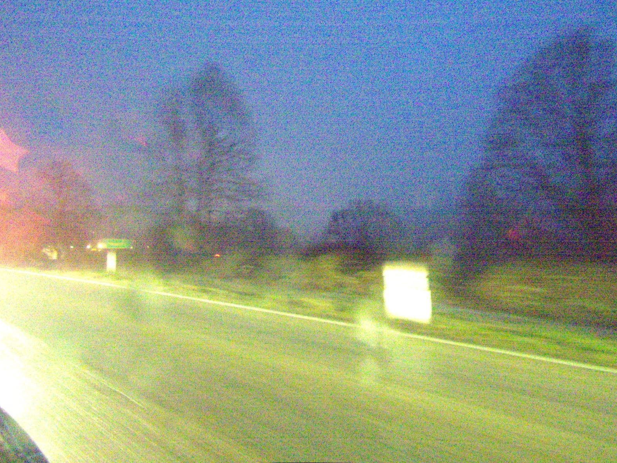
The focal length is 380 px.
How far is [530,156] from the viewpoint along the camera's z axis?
32464mm

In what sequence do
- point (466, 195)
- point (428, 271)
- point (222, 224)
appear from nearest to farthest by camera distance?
point (428, 271) → point (222, 224) → point (466, 195)

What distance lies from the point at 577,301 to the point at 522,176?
114ft

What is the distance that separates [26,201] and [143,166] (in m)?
56.9

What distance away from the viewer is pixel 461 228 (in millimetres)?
36257

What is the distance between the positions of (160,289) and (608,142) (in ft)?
119

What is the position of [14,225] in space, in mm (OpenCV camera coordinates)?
(-46052, -943, 60350)

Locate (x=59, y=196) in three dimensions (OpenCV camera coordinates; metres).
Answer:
(-42.19, -5.74, 65.41)

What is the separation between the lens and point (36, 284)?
12.9 meters

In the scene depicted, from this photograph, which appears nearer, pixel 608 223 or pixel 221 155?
pixel 221 155

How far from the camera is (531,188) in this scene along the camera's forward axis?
36716mm

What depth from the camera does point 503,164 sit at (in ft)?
125

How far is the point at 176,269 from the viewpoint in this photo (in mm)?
28226

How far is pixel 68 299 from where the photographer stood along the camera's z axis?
952 cm

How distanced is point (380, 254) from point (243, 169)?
14.1m

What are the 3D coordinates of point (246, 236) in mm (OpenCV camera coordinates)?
(-4016, 322, 25005)

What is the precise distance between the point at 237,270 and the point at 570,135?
1331 inches

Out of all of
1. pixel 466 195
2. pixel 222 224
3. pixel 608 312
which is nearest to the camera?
pixel 608 312

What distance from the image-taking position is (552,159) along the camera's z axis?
102 ft

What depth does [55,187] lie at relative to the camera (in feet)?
224

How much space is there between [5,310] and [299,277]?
883 cm

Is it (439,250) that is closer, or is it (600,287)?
(600,287)

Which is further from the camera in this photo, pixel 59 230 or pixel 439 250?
pixel 59 230
